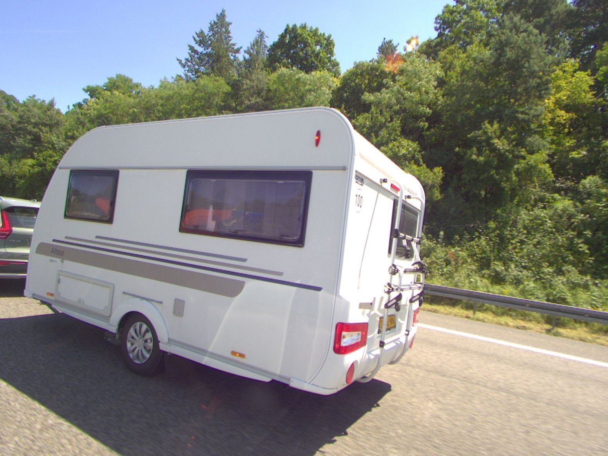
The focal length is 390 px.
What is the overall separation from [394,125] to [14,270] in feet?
19.1

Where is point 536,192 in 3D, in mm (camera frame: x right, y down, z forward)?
(10940, -1595, 18780)

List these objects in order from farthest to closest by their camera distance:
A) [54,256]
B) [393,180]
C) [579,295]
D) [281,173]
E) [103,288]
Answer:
[579,295] > [54,256] > [103,288] > [281,173] > [393,180]

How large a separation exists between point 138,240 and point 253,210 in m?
1.44

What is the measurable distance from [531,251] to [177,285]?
15.1 m

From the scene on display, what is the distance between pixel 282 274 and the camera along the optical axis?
3.03 m

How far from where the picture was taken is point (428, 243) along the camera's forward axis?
255 centimetres

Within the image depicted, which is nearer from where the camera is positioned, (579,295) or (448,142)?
(448,142)

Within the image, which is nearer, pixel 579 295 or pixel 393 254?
pixel 393 254

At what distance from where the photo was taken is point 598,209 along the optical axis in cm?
1577

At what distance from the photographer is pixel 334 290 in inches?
111

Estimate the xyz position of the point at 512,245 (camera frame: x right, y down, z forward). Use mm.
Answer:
(8300, 686, 15778)

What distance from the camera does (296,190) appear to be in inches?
125

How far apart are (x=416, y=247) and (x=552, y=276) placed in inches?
544

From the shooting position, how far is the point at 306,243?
10.1 ft

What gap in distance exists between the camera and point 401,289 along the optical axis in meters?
2.59

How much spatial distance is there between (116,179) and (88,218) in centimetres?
60

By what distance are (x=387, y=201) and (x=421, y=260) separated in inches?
19.2

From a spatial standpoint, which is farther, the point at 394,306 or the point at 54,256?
the point at 54,256

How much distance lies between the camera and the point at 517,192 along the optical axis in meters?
18.7

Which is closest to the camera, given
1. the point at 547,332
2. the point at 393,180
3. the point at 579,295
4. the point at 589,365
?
the point at 393,180

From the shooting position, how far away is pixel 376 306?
263 cm

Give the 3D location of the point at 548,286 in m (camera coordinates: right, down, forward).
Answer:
(8.55, 1.98, 13.89)
